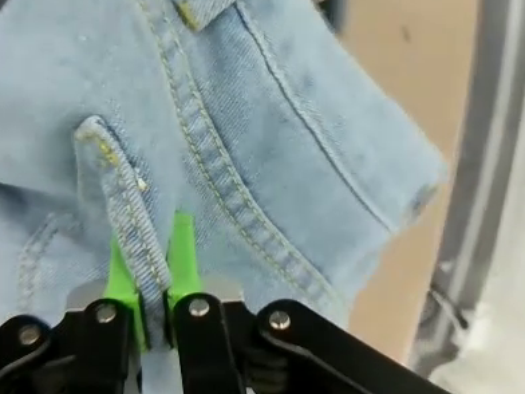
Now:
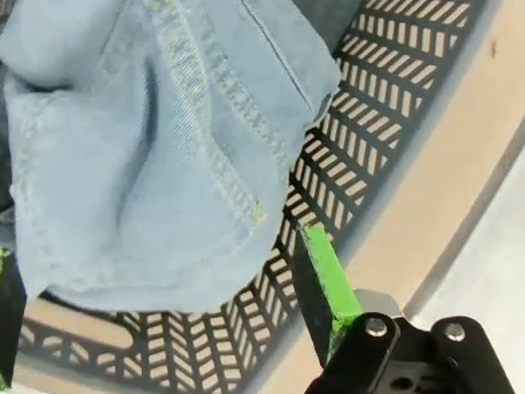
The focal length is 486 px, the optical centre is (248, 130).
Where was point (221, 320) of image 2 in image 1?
hidden
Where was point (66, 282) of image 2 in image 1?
hidden
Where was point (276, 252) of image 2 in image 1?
hidden
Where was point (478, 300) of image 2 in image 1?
out of view
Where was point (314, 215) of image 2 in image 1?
hidden
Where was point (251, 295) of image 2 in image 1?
hidden
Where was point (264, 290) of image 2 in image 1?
hidden
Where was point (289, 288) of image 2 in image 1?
hidden
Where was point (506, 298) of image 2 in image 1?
out of view
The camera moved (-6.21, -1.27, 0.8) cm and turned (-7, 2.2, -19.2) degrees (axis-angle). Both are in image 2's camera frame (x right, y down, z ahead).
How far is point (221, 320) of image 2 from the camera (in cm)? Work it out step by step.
In image 1: hidden, so can't triangulate
Depth ~ 31.2 cm
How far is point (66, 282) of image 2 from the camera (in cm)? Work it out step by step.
In image 1: hidden, so can't triangulate
Depth ~ 20.5 cm
